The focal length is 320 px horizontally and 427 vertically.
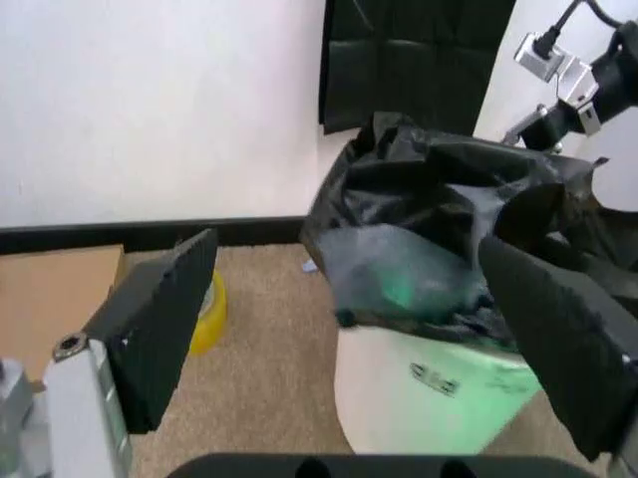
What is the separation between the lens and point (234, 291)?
1.960ft

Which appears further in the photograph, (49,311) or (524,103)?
(524,103)

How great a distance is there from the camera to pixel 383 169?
29.6cm

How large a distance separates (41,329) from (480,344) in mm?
543

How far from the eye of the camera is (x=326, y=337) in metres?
0.568

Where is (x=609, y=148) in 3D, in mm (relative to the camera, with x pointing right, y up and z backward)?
(630, 151, -701)

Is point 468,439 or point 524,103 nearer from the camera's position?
point 468,439

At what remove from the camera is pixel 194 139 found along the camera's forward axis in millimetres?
551

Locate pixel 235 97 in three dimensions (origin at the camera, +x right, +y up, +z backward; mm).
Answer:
(-138, 179, -534)

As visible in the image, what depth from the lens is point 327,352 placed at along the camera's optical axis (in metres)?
0.552

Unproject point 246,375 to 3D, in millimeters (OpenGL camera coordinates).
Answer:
(-113, -158, -504)

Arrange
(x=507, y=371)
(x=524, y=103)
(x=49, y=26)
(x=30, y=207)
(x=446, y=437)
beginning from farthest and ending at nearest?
(x=524, y=103)
(x=30, y=207)
(x=49, y=26)
(x=446, y=437)
(x=507, y=371)

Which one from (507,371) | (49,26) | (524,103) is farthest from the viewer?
(524,103)

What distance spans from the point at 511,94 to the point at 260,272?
57.3 centimetres

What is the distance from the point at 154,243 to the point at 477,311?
1.880 ft

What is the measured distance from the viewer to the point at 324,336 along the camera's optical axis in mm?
570

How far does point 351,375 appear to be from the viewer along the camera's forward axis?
1.318 feet

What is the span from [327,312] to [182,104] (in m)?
0.365

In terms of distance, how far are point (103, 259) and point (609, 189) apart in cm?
100.8

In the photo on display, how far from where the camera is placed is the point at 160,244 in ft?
2.038

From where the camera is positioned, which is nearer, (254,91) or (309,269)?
(254,91)

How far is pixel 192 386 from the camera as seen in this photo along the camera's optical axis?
1.575ft

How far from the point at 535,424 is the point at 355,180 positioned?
1.525ft
